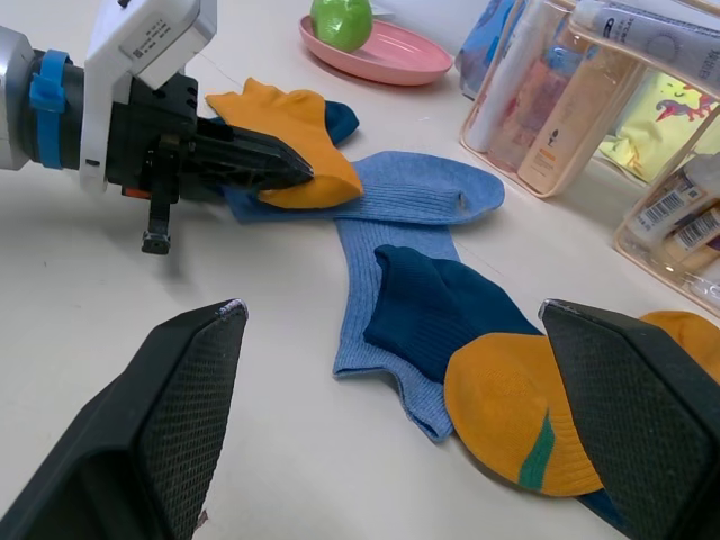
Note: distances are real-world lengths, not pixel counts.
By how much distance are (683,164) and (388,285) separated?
0.244 meters

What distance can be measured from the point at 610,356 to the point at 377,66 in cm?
45.3

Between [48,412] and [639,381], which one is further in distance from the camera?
[48,412]

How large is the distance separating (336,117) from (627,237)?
260mm

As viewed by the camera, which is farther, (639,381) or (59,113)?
(59,113)

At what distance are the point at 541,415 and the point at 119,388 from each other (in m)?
0.173

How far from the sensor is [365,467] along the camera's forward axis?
178 millimetres

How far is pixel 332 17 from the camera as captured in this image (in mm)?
479

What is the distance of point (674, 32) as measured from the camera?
0.267 meters

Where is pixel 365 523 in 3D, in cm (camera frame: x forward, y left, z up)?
(16.3, -0.3, -9.3)

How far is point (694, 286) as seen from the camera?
32.9 centimetres

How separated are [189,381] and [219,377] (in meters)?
0.016

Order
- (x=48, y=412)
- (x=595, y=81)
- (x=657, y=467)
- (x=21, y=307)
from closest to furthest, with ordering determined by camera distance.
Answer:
(x=657, y=467) < (x=48, y=412) < (x=21, y=307) < (x=595, y=81)

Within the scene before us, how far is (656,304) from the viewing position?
0.319 metres

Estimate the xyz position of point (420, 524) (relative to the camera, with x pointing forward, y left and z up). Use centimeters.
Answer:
(16.7, -2.4, -9.6)

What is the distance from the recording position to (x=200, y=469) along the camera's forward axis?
7.5cm

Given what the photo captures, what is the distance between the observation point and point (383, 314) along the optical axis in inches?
9.02

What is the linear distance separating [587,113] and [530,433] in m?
0.275

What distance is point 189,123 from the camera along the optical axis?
0.204 m

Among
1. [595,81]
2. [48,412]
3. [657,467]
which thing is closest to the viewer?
[657,467]

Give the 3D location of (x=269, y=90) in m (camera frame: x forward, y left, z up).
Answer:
(0.386, 0.079, 0.161)

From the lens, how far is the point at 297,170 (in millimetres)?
251

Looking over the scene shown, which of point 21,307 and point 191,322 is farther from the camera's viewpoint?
point 21,307
